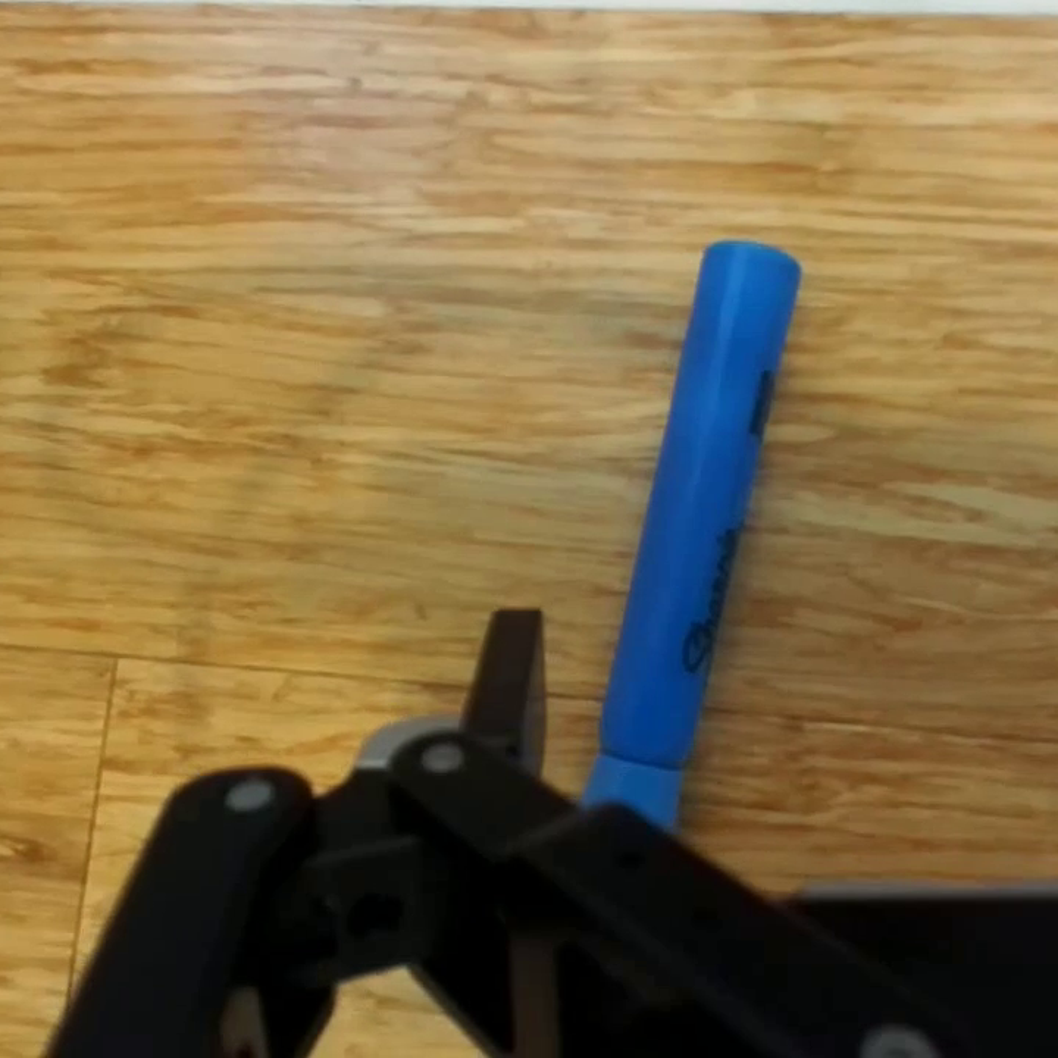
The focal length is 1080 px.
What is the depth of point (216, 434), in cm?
21.6
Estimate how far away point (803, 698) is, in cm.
19.4
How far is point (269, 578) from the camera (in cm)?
21.0
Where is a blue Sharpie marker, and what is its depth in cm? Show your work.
Location: (695, 515)
Edges: (644, 521), (738, 541)
Apparent size = sqrt((738 - 644)^2 + (541 - 521)^2) = 96 px
Real size: about 1.6 cm
Depth = focal length * real size / apparent size = 1080 * 1.6 / 96 = 18.0 cm
